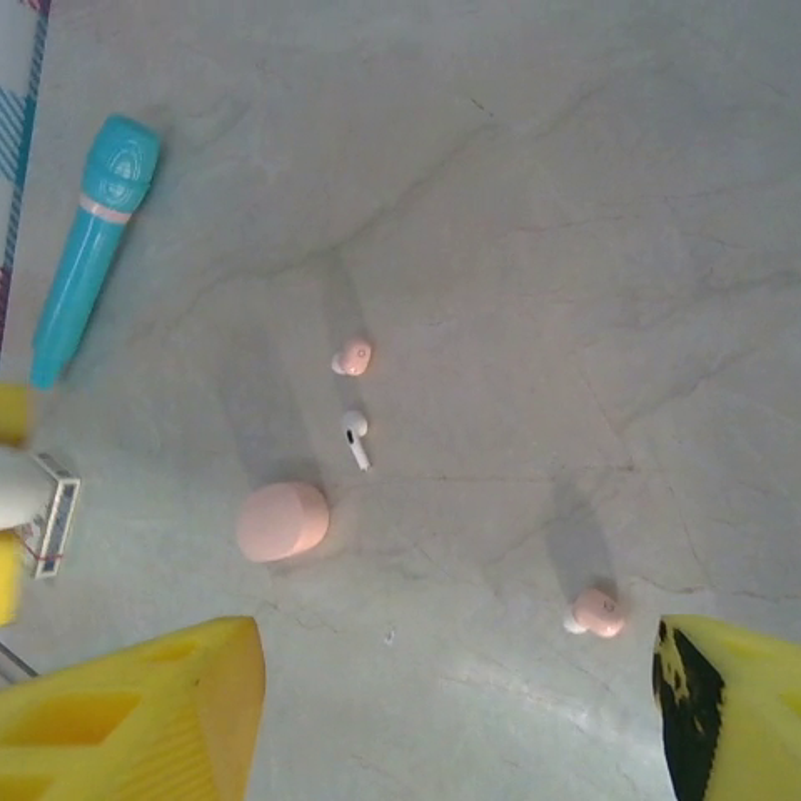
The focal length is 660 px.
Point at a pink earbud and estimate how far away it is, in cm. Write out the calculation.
Pixel: (596, 613)
Edges: (572, 605), (621, 626)
Apparent size = sqrt((621 - 572)^2 + (626 - 605)^2) = 53 px
True size: about 2.1 cm
Depth = focal length * true size / apparent size = 660 * 2.1 / 53 = 26.2 cm
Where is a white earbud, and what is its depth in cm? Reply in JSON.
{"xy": [356, 426], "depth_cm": 35.8}
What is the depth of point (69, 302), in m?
0.510
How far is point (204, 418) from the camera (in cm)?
44.7
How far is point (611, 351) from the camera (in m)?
0.290
